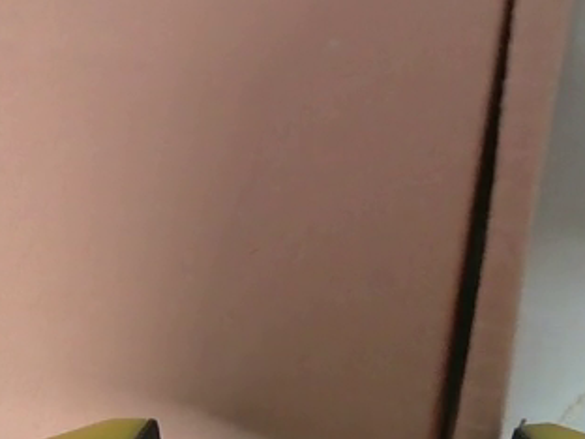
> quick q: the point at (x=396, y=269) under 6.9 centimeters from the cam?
no
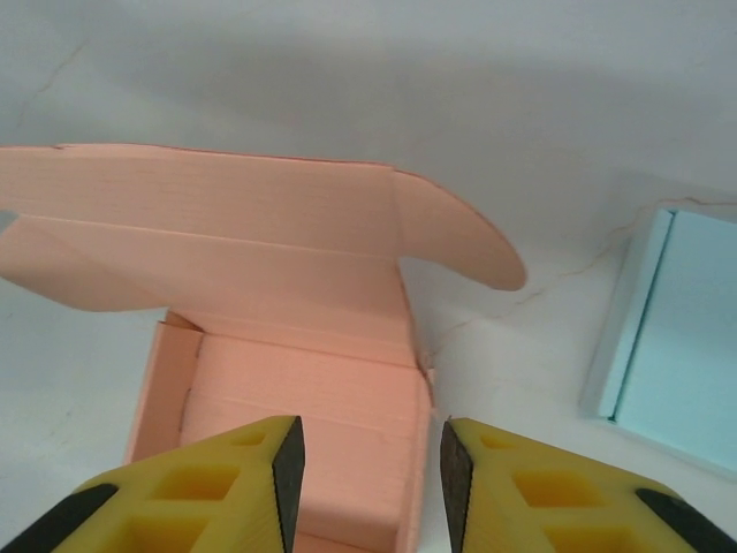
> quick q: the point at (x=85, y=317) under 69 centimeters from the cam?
yes
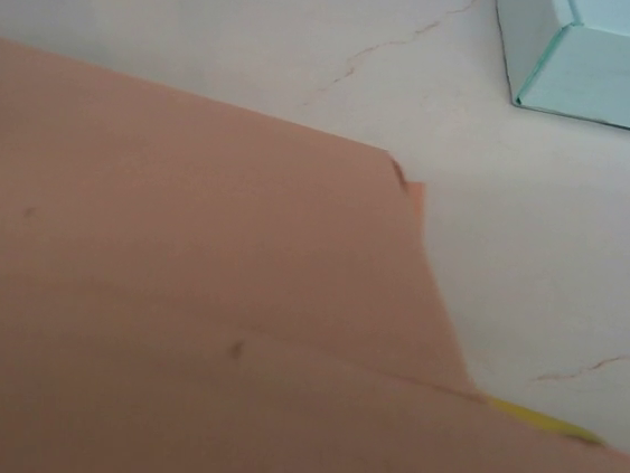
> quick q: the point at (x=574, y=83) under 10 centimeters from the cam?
no
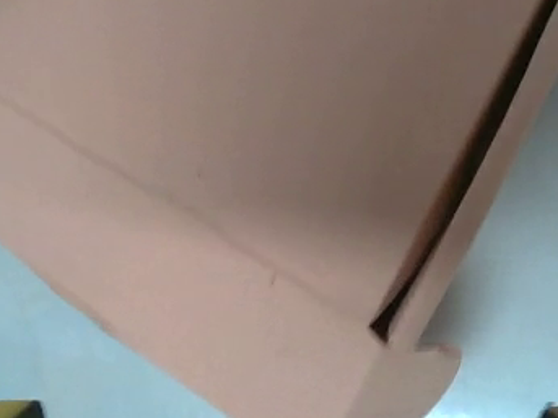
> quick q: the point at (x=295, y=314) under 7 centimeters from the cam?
no
